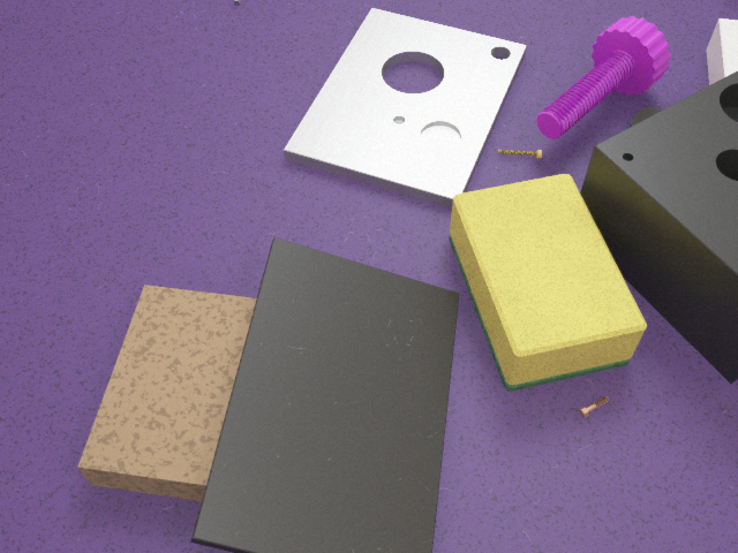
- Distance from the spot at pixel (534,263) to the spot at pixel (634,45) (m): 0.190
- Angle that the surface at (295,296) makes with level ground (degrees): 18
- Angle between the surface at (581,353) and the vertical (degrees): 0
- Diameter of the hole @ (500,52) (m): 0.014
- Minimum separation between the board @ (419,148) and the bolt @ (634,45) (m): 0.030
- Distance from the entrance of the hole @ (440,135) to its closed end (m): 0.004
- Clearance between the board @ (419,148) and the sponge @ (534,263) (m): 0.018
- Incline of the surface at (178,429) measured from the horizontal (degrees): 0
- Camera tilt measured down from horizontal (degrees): 55
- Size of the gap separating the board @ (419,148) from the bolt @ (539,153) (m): 0.009
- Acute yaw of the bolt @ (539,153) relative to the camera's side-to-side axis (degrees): 5
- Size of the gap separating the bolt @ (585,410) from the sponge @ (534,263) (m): 0.015
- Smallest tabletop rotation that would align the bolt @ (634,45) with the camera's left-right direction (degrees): 46
